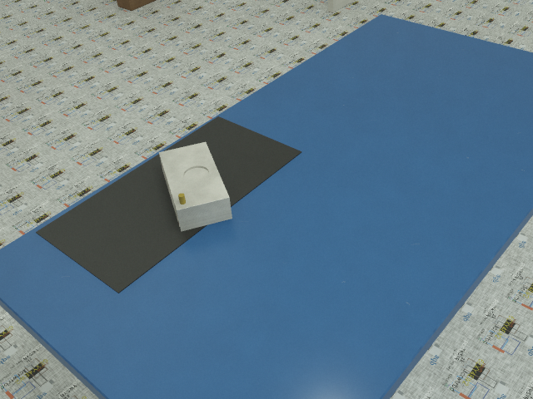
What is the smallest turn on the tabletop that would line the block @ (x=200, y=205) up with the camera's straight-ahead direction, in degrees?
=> About 14°.
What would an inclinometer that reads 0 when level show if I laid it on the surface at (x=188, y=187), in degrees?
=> About 0°.
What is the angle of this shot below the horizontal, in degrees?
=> About 40°.
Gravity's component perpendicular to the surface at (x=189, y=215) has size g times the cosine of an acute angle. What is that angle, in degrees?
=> About 90°.
